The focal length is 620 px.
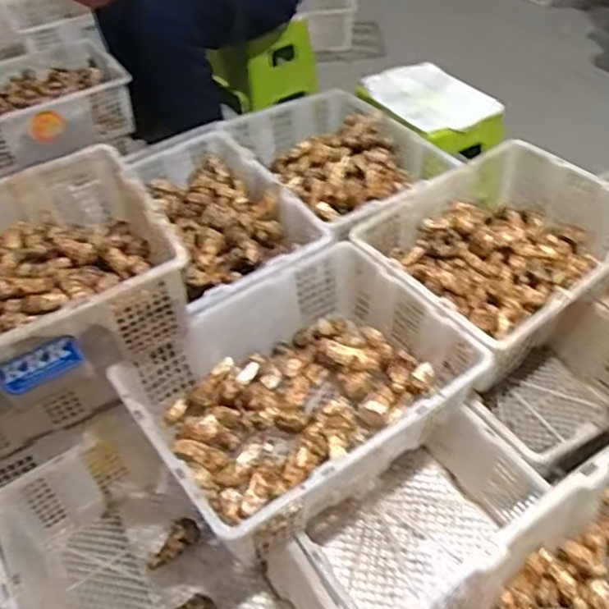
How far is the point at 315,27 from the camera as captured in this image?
8.170ft

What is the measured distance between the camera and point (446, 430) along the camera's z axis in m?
1.029

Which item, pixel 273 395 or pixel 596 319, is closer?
pixel 273 395

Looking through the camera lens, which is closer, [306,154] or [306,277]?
[306,277]

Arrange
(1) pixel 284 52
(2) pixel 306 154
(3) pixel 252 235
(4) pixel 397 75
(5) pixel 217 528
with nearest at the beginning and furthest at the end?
1. (5) pixel 217 528
2. (3) pixel 252 235
3. (2) pixel 306 154
4. (4) pixel 397 75
5. (1) pixel 284 52

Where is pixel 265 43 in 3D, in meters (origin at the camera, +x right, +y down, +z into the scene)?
(-0.126, -0.843, 2.007)

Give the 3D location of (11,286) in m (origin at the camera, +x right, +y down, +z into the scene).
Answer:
(-0.422, -0.027, 0.898)

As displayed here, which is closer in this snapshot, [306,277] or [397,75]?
[306,277]

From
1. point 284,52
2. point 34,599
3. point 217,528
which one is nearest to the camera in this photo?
point 217,528

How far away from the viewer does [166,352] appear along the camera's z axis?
3.306ft

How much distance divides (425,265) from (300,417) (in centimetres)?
37.3

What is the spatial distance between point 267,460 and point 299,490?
0.185m

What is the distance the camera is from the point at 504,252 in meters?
1.134

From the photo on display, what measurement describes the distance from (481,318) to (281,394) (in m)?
0.379

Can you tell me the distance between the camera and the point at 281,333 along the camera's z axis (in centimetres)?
116.8

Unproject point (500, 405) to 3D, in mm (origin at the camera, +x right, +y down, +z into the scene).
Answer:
(390, 200, 1240)

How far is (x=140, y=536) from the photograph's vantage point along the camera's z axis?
110.1 cm

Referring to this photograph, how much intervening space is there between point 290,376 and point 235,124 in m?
0.801

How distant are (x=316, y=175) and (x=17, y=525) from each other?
0.898 m

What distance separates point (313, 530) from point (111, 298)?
0.566 m

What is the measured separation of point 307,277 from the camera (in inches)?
44.45

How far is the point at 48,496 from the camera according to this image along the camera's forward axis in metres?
1.053

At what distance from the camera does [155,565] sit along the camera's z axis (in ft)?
3.385
